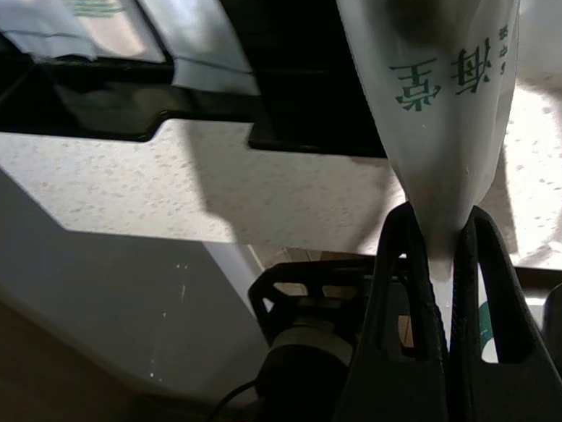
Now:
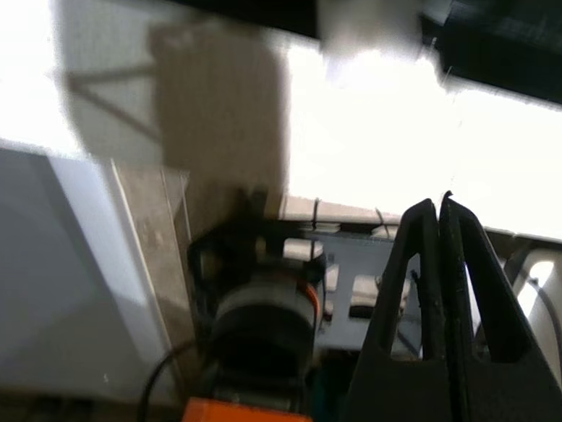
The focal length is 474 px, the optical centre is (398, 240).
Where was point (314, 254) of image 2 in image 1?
[355, 295]
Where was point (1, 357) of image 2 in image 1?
[203, 377]
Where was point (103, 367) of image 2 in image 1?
hidden
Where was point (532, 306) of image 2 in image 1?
out of view
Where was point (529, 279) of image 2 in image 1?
out of view
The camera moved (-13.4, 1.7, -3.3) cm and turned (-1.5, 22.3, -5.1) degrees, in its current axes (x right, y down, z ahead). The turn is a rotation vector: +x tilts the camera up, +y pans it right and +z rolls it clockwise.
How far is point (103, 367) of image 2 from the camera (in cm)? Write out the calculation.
In image 1: hidden, so can't triangulate
Depth: about 98.2 cm
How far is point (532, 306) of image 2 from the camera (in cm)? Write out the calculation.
In image 1: out of view, so can't triangulate
Depth: about 46.9 cm
